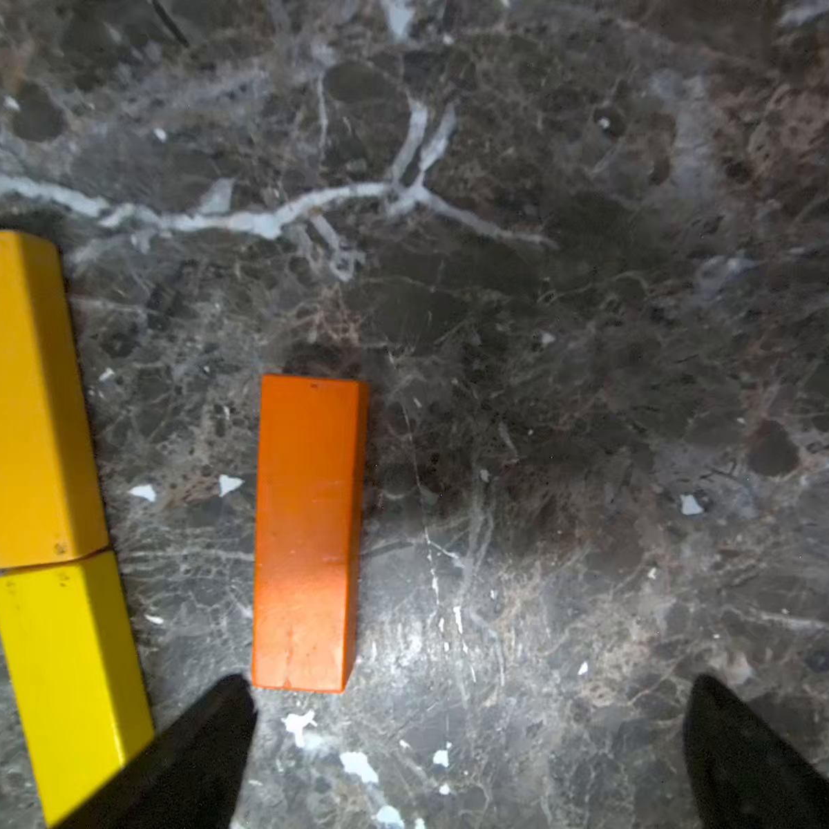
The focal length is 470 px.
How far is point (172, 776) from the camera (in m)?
0.068
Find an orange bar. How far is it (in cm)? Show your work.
Location: (313, 412)
Edge pixels: (298, 689), (315, 379)
Apparent span = sqrt((315 - 298)^2 + (689 - 379)^2) = 310 px
Physical span: about 8.9 cm
Depth = focal length * physical span / apparent span = 470 * 8.9 / 310 = 13.5 cm
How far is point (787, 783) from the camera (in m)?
0.064
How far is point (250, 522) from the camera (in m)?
0.153
